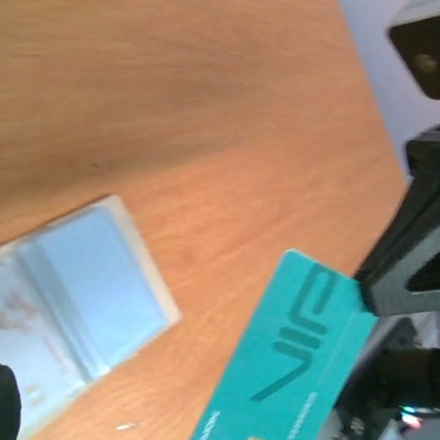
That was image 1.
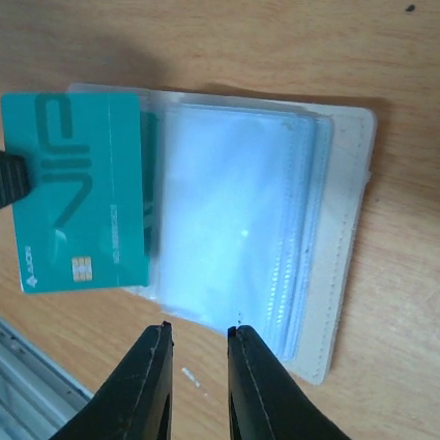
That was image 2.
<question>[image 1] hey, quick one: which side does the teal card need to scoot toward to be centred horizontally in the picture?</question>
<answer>left</answer>
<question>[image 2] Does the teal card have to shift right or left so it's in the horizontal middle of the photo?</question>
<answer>right</answer>
